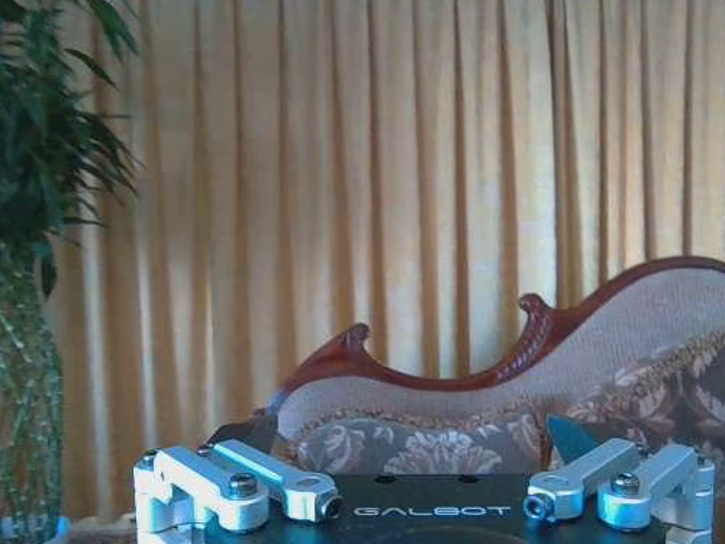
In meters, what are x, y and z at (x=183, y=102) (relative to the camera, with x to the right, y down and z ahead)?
(-0.710, -0.675, 2.322)

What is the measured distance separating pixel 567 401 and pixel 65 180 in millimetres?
1629

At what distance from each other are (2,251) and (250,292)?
915 mm

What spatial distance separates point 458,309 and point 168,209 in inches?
48.91

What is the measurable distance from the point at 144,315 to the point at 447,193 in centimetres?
131.8

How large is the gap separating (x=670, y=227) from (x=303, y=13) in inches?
69.55

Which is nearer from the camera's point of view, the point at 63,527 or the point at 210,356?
the point at 63,527

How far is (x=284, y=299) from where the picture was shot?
2.347m

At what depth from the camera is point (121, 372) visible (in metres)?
2.314

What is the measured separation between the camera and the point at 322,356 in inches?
71.30

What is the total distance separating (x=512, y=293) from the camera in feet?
7.680

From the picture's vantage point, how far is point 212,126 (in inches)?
91.61

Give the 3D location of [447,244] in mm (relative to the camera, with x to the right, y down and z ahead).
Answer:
(350, -113, 2339)

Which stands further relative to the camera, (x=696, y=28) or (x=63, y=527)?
(x=696, y=28)

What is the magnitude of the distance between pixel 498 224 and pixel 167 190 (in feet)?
4.406

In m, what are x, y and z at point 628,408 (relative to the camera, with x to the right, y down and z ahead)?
(0.737, 0.377, 1.535)

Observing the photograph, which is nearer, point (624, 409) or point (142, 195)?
point (624, 409)

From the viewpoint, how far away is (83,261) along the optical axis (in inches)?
91.15

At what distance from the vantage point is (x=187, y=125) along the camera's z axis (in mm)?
2325

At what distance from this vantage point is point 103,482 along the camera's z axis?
230.6 cm

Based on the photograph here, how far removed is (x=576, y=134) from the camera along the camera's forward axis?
7.757 ft
